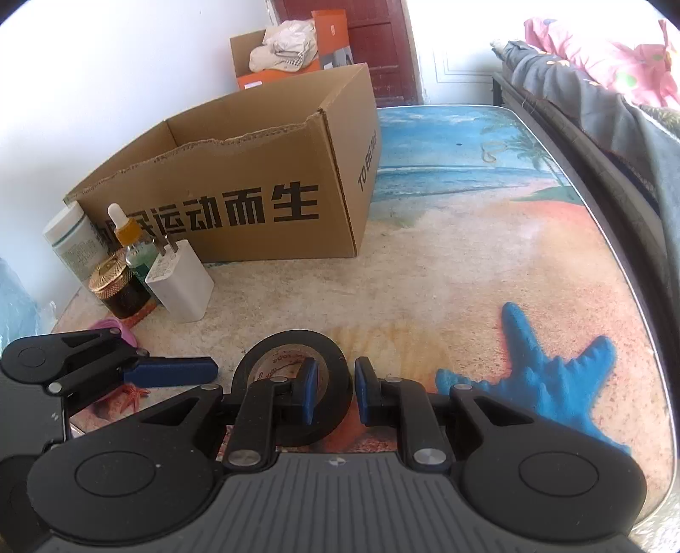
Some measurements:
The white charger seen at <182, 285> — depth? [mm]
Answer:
200 millimeters
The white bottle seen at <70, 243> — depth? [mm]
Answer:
215 millimeters
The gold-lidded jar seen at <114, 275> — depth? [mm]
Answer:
217 millimeters
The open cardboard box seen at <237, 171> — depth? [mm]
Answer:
182 millimeters
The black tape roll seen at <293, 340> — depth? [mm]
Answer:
153 millimeters
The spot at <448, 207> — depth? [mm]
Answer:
248 millimeters
